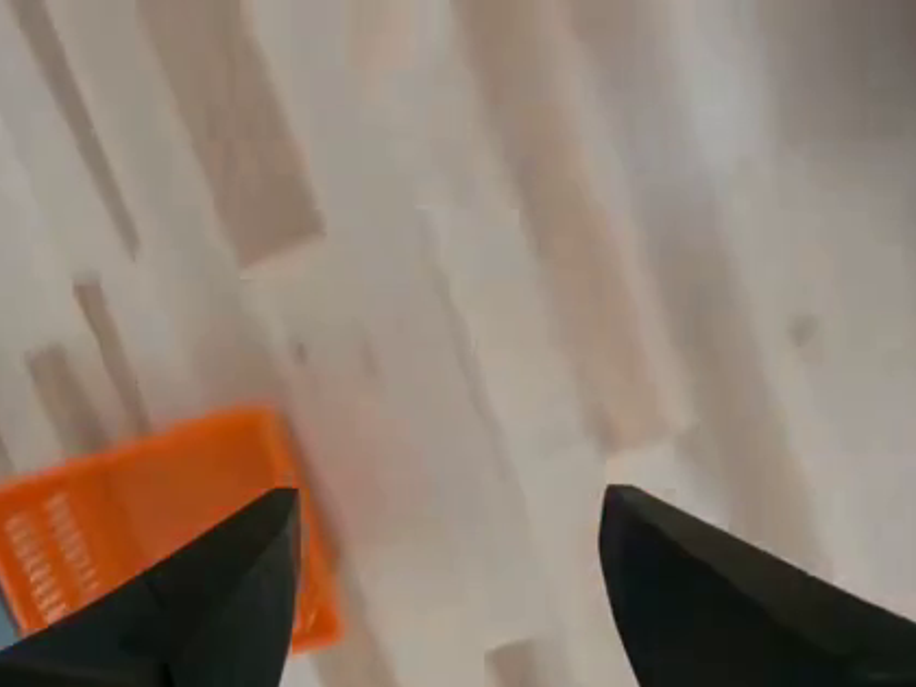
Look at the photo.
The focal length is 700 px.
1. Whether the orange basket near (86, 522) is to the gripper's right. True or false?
false
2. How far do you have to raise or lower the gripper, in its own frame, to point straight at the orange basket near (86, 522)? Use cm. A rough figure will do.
14 cm down
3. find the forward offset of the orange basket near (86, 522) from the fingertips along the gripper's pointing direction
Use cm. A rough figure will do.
24 cm
